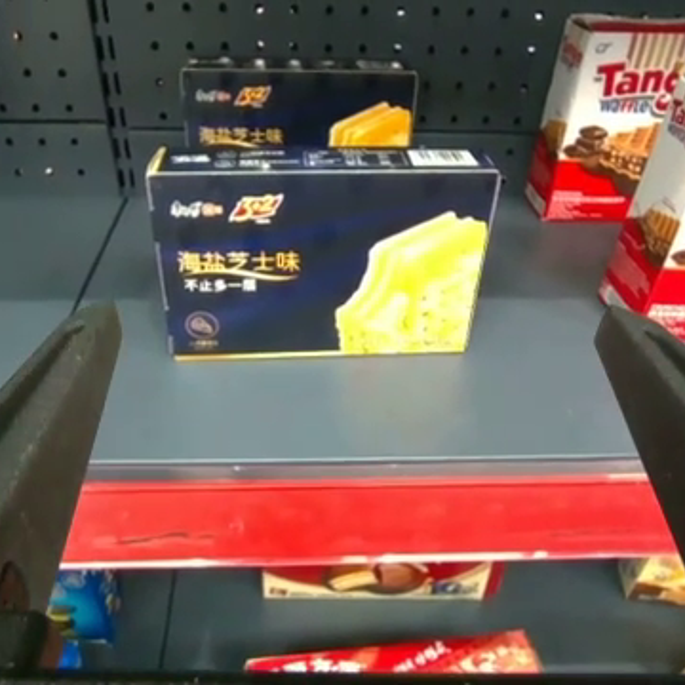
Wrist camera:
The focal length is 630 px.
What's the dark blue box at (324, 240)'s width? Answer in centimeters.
10.4 cm
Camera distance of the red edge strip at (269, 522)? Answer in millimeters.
270 mm
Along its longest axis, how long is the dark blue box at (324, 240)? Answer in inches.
6.1 in
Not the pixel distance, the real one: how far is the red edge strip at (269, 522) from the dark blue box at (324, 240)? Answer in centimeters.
12.8 cm
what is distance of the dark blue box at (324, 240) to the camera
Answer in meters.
0.288 m
